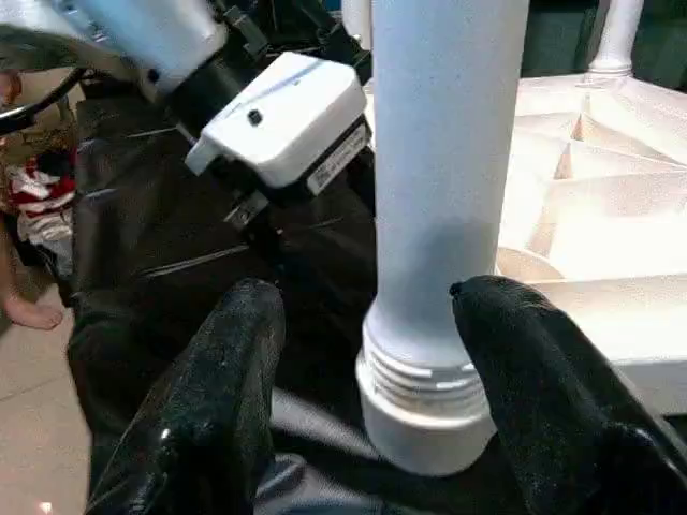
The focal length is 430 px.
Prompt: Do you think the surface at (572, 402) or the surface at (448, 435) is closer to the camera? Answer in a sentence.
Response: The surface at (572, 402) is closest.

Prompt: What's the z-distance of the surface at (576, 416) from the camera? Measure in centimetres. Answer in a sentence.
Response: That's 6.7 centimeters.

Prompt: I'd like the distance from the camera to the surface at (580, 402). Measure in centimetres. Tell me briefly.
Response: Looks like 6.6 centimeters.

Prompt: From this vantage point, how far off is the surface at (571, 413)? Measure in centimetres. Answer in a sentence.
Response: I'd estimate 6.8 centimeters.

